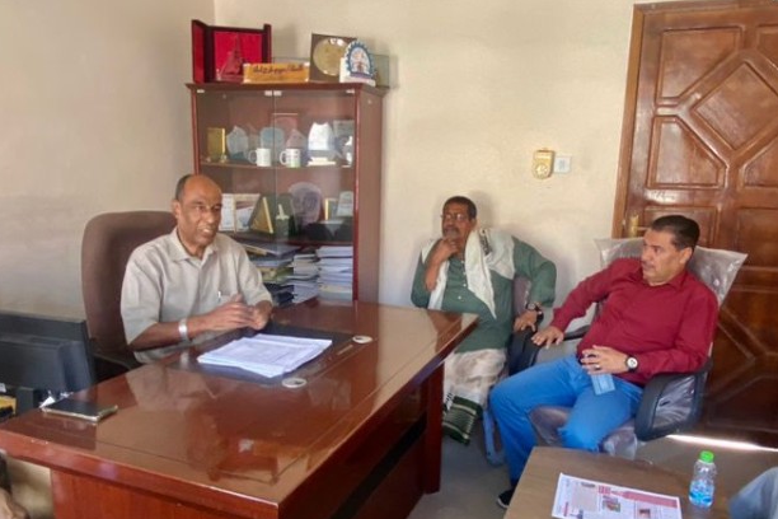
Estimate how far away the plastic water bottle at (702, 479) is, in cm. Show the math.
Endpoints: (707, 449), (700, 508)
Real size ≈ 15.5 cm
Apparent size = √((707 - 700)² + (508 - 449)²) = 59 px
Focal length ≈ 620 px
Distance from the camera = focal length · real size / apparent size = 620 · 15.5 / 59 = 162.9 cm
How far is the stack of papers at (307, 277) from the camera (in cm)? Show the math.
Endpoints: (303, 251), (304, 302)
Real size ≈ 28.5 cm
Apparent size = √((304 - 303)² + (302 - 251)²) = 51 px
Distance from the camera = focal length · real size / apparent size = 620 · 28.5 / 51 = 346.5 cm
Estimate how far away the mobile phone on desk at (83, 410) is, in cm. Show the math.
Endpoints: (45, 402), (111, 416)
Real size ≈ 15.2 cm
Apparent size = √((111 - 45)² + (416 - 402)²) = 67 px
Distance from the camera = focal length · real size / apparent size = 620 · 15.2 / 67 = 140.7 cm
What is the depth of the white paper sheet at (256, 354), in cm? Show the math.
Endpoints: (198, 356), (319, 356)
Real size ≈ 35.1 cm
Apparent size = 319 - 198 = 121 px
Distance from the camera = focal length · real size / apparent size = 620 · 35.1 / 121 = 179.9 cm
